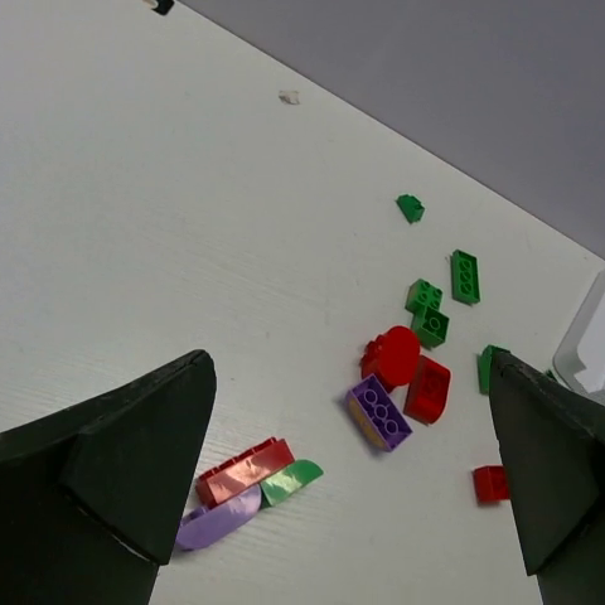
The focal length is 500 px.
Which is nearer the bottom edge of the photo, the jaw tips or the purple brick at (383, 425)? The purple brick at (383, 425)
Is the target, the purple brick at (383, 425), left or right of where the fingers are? Right
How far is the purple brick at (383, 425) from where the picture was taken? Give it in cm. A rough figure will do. Approx. 43cm
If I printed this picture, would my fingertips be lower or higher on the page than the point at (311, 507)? Higher
